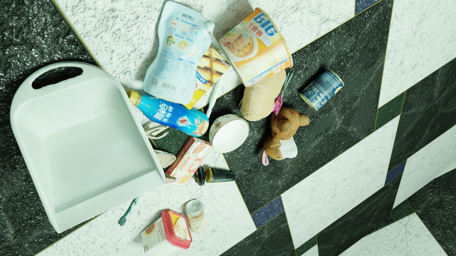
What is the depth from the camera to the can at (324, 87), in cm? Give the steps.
Opposite edges: (307, 103), (337, 74)
Actual span across the view ~ 12.5 cm
Span in pixels = sqrt((337 - 307)**2 + (103 - 74)**2) = 42 px
Focal length ~ 330 px
Distance = focal length * actual span / span in pixels = 330 * 12.5 / 42 = 98.2 cm
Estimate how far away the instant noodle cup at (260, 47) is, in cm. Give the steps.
Opposite edges: (255, 8), (292, 66)
Actual span across the view ~ 15.1 cm
Span in pixels = sqrt((292 - 255)**2 + (66 - 8)**2) = 69 px
Distance = focal length * actual span / span in pixels = 330 * 15.1 / 69 = 72.2 cm
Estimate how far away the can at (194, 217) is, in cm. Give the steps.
Opposite edges: (193, 199), (196, 232)
Actual span across the view ~ 10.9 cm
Span in pixels = sqrt((196 - 193)**2 + (232 - 199)**2) = 33 px
Distance = focal length * actual span / span in pixels = 330 * 10.9 / 33 = 109.0 cm
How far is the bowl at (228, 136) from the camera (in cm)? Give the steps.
Opposite edges: (208, 133), (248, 133)
Actual span across the view ~ 10.9 cm
Span in pixels = 248 - 208 = 40 px
Distance = focal length * actual span / span in pixels = 330 * 10.9 / 40 = 89.9 cm
